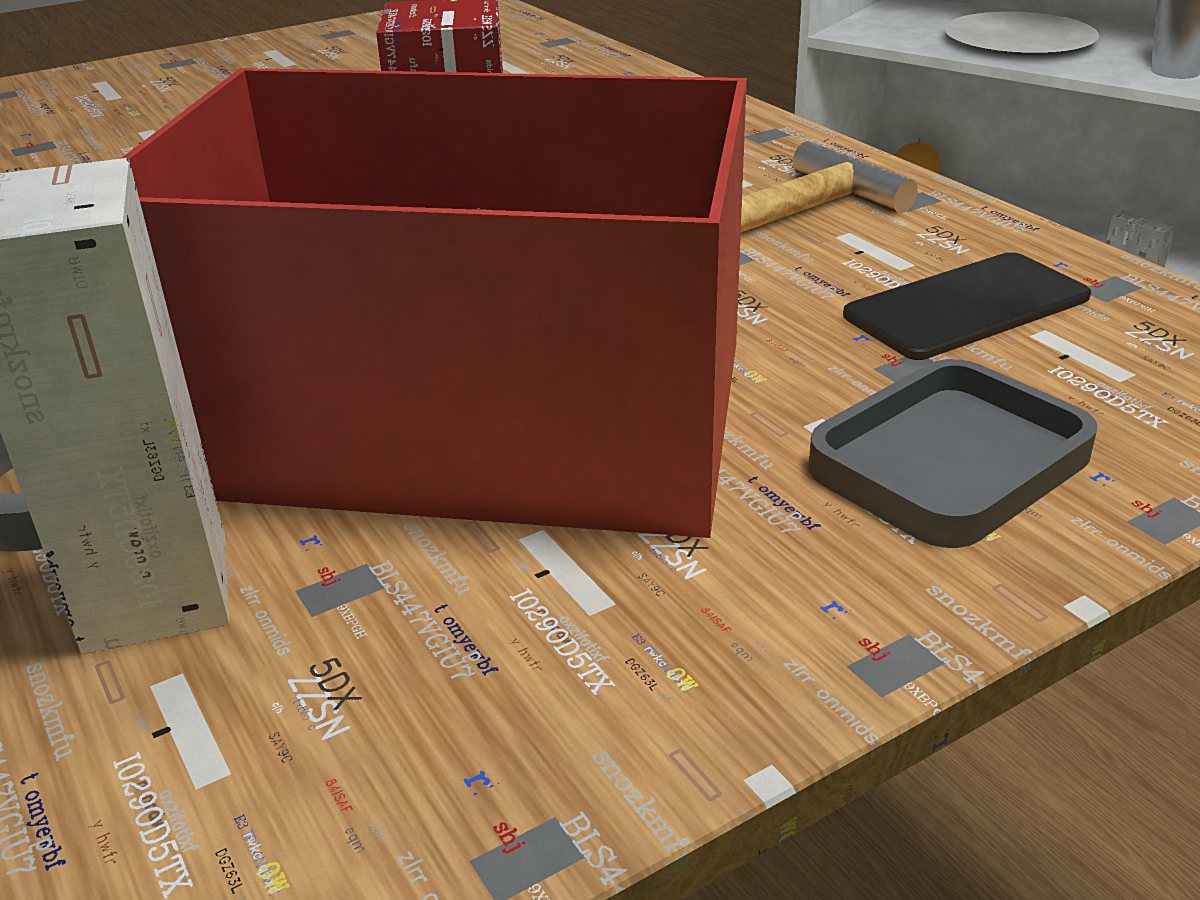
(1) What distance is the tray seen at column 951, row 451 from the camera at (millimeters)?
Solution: 664 mm
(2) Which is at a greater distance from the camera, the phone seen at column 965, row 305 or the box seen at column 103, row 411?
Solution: the phone
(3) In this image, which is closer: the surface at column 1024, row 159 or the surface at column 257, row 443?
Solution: the surface at column 257, row 443
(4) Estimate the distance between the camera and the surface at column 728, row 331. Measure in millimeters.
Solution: 660 mm
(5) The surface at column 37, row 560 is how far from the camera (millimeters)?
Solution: 612 mm
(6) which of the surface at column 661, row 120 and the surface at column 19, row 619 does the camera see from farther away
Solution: the surface at column 661, row 120
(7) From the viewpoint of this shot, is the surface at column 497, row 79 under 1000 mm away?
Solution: yes
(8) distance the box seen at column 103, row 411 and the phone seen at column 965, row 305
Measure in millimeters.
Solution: 538 mm
